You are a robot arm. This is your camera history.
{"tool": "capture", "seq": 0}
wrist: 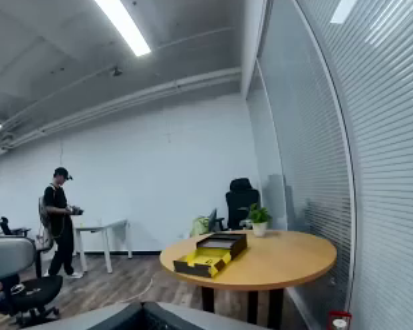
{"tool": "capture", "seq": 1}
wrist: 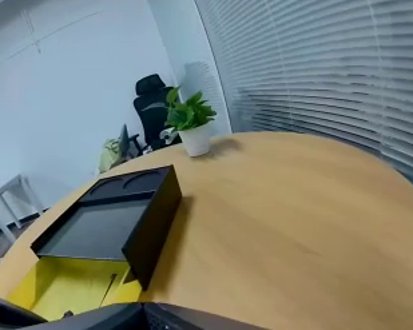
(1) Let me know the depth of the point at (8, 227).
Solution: Roughly 2.02 m
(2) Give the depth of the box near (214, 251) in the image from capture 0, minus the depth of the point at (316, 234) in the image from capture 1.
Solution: 0.72 m
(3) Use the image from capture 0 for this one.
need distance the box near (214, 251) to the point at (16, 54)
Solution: Roughly 4.00 m
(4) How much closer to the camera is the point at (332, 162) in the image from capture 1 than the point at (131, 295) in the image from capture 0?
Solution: 1.32 m
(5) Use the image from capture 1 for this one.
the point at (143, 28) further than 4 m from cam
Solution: No
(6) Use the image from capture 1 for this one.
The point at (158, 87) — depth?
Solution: Roughly 2.19 m
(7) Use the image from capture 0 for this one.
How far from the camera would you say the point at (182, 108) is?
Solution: Roughly 3.56 m
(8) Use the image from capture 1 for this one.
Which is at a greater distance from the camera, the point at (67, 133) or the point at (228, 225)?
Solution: The point at (67, 133)
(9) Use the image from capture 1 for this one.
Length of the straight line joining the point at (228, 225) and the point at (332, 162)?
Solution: Roughly 0.31 m
